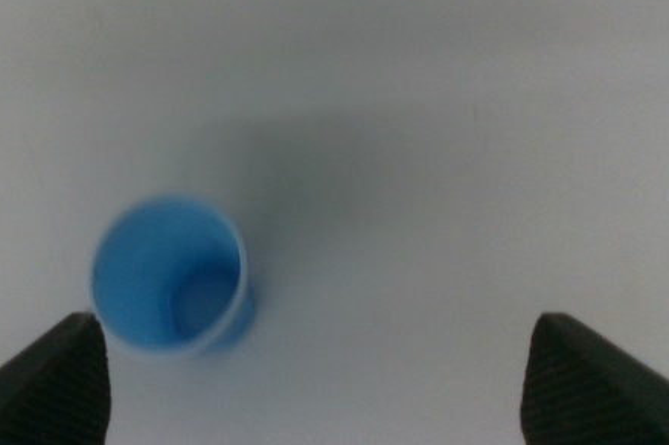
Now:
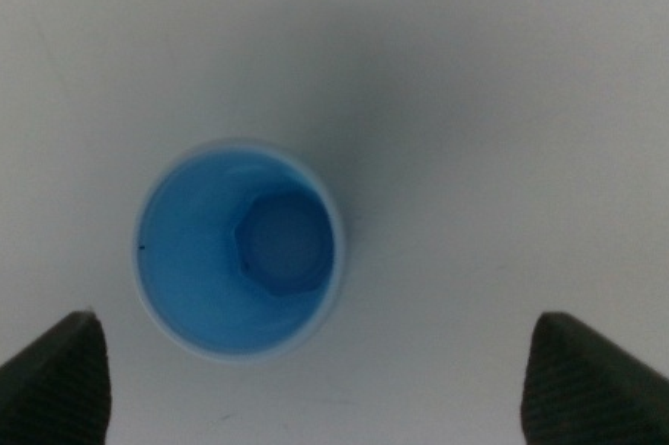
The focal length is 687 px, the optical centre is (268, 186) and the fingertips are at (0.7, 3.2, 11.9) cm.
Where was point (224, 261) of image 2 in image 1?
[161, 319]
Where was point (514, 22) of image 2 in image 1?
[381, 141]
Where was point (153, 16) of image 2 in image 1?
[117, 131]
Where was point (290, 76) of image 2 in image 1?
[220, 177]
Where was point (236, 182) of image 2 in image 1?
[175, 247]
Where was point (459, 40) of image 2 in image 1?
[344, 152]
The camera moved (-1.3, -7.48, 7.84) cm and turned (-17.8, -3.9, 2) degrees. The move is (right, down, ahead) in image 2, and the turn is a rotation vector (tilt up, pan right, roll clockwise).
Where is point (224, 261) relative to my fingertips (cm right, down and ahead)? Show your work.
In image 1: (161, 319)
Lens distortion: small
Without the rotation = (161, 319) rotated by (17.8, 3.9, -2) degrees = (211, 106)
Disparity in y = 106 - 261 = -155 px
Pixels from centre = 106 - 186 = -80 px
Depth = (focal length * move down - pixels from centre * move ahead) / disparity = (687 * (-7.48) - (-80) * 7.84) / (-155) = (-5138.76 - (-627.2)) / (-155) = -4511.56 / (-155) = 29.1 cm
Right of the camera = (x - centre x) * depth / focal length = (224 - 268) * 29.1 / 687 = -1.9 cm
Down from the camera = (y - centre y) * depth / focal length = (261 - 186) * 29.1 / 687 = 3.2 cm
Offset = (right, down, depth) - fingertips = (-1.9, 3.2, 29.1) - (0.7, 3.2, 11.9) = (-2.6, 0.0, 17.2) cm
Would the fingertips close on that exact spot? no
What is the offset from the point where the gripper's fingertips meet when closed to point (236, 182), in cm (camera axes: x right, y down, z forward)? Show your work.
In image 1: (175, 247)
Lens distortion: small
Without the rotation = (175, 247) rotated by (17.8, 3.9, -2) degrees = (220, 34)
Disparity in y = 34 - 182 = -148 px
Pixels from centre = 34 - 186 = -152 px
Depth = (focal length * move down - pixels from centre * move ahead) / disparity = (687 * (-7.48) - (-152) * 7.84) / (-148) = (-5138.76 - (-1191.68)) / (-148) = -3947.08 / (-148) = 26.7 cm
Right of the camera = (x - centre x) * depth / focal length = (236 - 268) * 26.7 / 687 = -1.2 cm
Down from the camera = (y - centre y) * depth / focal length = (182 - 186) * 26.7 / 687 = -0.2 cm
Offset = (right, down, depth) - fingertips = (-1.2, -0.2, 26.7) - (0.7, 3.2, 11.9) = (-1.9, -3.4, 14.8) cm
Would the fingertips close on that exact spot? no
